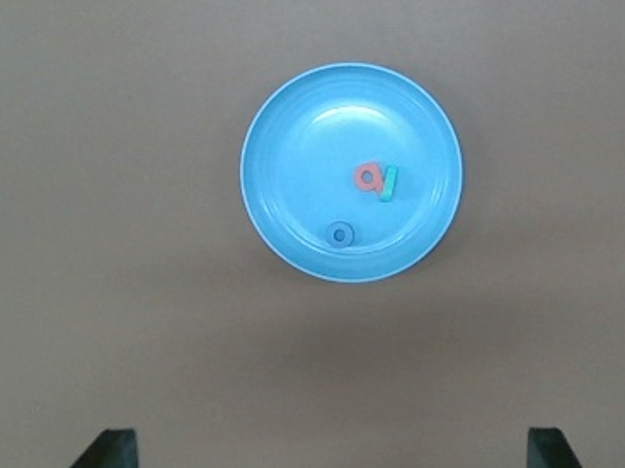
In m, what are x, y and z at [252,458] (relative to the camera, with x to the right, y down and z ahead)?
(-0.058, 0.223, 0.681)

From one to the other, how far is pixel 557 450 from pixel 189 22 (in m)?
0.54

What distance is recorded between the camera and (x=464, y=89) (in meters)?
0.58

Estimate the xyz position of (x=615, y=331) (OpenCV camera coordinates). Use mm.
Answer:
(293, 94, 618)

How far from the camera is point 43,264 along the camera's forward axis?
65.7cm

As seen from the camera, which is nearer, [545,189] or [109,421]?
[545,189]

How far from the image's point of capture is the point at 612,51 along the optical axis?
563mm

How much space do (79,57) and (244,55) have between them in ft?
0.49

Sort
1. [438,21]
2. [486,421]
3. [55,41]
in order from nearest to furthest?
1. [438,21]
2. [55,41]
3. [486,421]

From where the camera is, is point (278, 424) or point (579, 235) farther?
point (278, 424)

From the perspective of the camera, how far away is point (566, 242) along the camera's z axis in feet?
1.98

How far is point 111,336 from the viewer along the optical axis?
0.67 m

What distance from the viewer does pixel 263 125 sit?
59.0 cm

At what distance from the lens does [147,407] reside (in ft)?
2.23

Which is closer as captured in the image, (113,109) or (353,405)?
(113,109)

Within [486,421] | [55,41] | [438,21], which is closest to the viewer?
[438,21]

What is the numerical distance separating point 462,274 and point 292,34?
0.894 ft

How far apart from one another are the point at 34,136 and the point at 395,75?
0.34 meters

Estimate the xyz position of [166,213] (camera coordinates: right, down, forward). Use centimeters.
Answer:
(-13.6, -2.0, 63.4)

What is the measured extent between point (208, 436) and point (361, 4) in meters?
0.44

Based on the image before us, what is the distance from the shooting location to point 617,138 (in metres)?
0.58

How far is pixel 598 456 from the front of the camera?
0.65m

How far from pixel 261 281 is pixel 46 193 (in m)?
0.22
